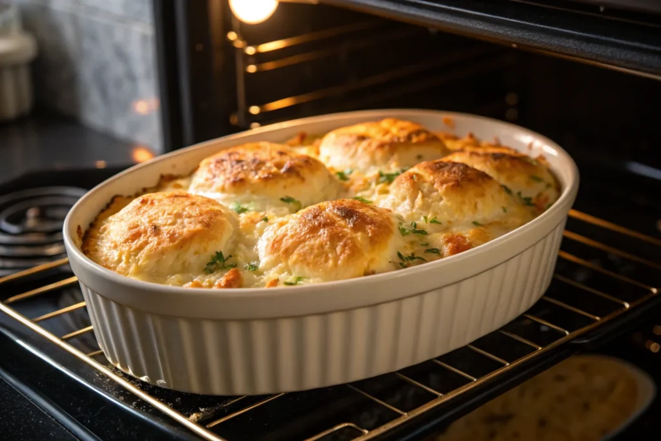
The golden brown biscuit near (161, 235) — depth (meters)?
0.725
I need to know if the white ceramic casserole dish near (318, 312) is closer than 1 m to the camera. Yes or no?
yes
